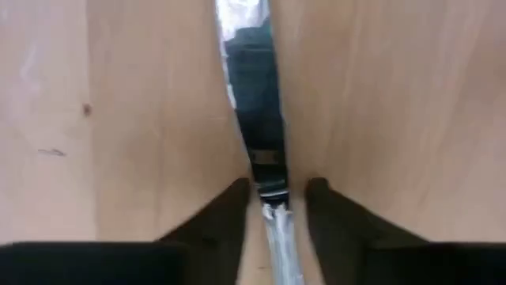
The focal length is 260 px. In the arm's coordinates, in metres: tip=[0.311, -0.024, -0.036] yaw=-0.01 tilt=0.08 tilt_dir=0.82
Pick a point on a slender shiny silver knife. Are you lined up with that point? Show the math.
Slender shiny silver knife: at (257, 119)
Spot straight below the gripper: (278, 189)
Error right in the picture ≈ -0.010 m
Error up in the picture ≈ 0.037 m
Picture right, in the arm's axes = (cos(yaw), sin(yaw)) = (cos(-0.01), sin(-0.01)) = (1.000, -0.010)
Picture up, in the arm's axes = (-sin(yaw), cos(yaw)) = (0.010, 1.000)
Move = error right × picture right + error up × picture up = -0.010 × (1.000, -0.010) + 0.037 × (0.010, 1.000) = (-0.010, 0.037) m
Goal = tip + move = (0.311, -0.024) + (-0.010, 0.037) = (0.301, 0.013) m
Length of the move = √((-0.010)² + 0.037²) = 0.038 m
Lined up (within 0.02 m)? 0.038 ≥ 0.02, so no
